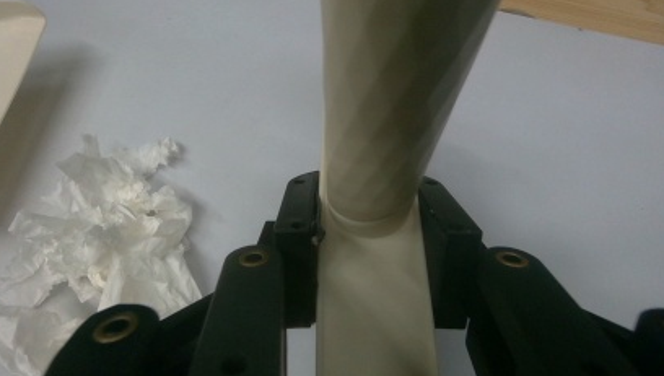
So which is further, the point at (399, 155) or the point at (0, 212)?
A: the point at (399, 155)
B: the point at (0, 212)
B
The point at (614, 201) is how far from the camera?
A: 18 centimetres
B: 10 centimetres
A
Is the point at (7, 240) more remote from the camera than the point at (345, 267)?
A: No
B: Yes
B
